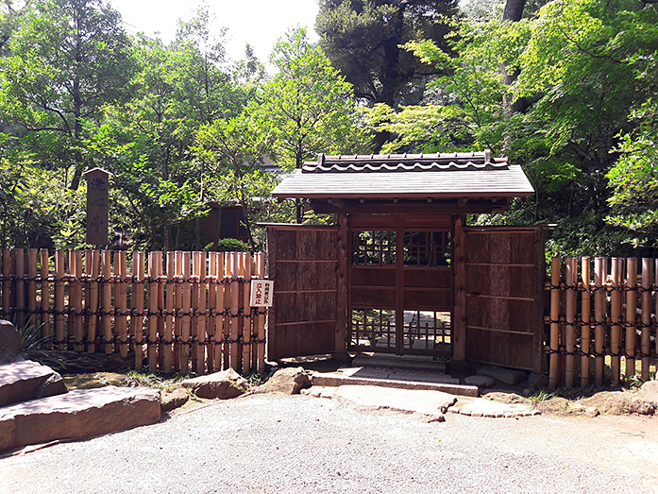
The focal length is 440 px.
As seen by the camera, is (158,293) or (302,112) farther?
(302,112)

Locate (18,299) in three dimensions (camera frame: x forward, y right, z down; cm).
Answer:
(698, -493, 84)

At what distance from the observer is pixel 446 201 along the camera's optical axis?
23.0 feet

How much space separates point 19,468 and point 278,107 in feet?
34.1

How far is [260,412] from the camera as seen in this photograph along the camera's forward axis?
5.41m

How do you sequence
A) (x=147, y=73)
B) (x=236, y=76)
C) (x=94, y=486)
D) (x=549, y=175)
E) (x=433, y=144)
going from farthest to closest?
1. (x=236, y=76)
2. (x=147, y=73)
3. (x=433, y=144)
4. (x=549, y=175)
5. (x=94, y=486)

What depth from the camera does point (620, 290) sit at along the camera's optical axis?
20.2 feet

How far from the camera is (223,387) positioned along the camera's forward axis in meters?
6.03

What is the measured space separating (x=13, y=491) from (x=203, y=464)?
147 centimetres

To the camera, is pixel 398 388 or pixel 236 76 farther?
pixel 236 76

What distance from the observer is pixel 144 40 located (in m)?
19.3

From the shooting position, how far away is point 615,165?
22.8 ft

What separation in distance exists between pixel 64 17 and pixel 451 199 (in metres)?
14.9

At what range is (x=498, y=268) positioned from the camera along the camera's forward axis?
6.89 m

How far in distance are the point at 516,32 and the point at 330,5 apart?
11726mm

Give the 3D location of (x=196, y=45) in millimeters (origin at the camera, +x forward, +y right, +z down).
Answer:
(18219, -5470, -8323)

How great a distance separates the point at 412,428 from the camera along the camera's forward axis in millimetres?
4934

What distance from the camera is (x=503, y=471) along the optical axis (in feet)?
12.8

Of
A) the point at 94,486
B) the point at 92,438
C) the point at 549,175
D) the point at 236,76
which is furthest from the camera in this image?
the point at 236,76

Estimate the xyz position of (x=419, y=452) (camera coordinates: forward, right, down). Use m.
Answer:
(4.28, 0.88, 2.00)

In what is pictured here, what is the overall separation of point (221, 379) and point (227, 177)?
713 cm

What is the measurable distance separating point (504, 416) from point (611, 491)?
182 cm

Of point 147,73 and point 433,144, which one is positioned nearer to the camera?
point 433,144
